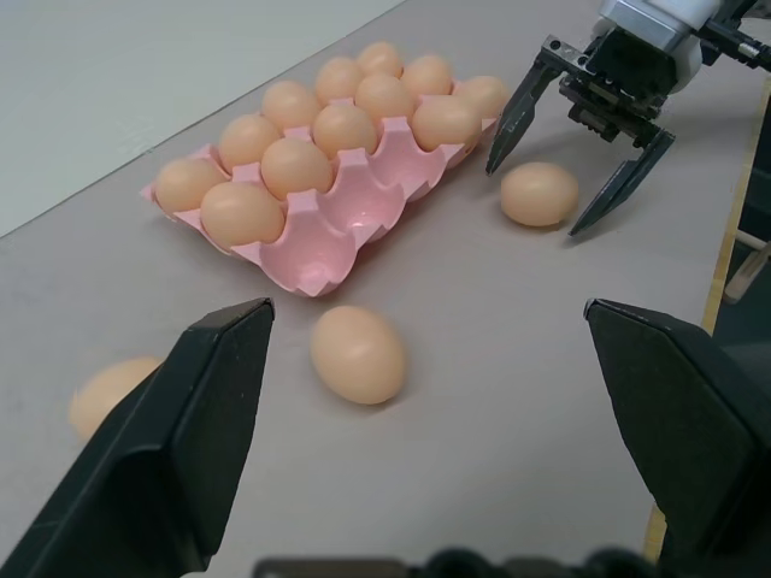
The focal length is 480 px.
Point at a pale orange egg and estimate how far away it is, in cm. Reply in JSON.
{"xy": [295, 167], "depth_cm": 26.4}
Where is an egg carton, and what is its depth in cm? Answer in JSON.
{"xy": [330, 225], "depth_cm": 25.9}
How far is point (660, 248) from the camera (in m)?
0.272
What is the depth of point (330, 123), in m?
0.284
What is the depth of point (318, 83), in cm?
33.4
